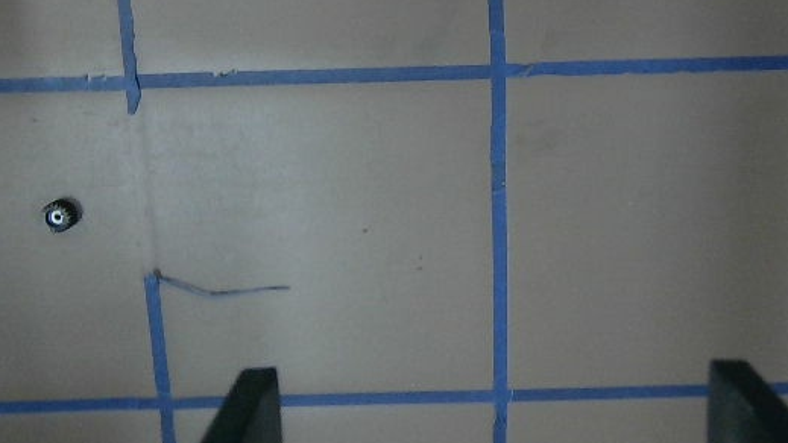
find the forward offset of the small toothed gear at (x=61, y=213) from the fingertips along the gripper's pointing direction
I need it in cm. 32.2 cm
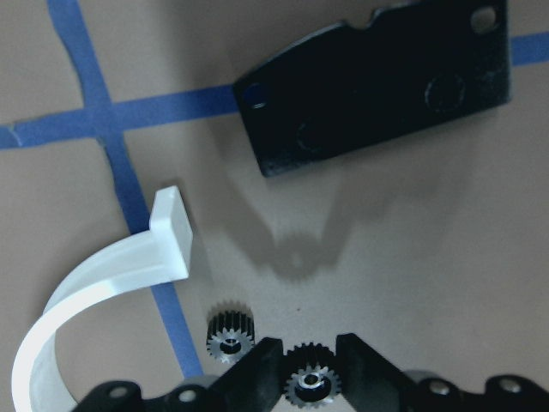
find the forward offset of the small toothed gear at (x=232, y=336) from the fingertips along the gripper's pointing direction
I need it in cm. 1.2 cm
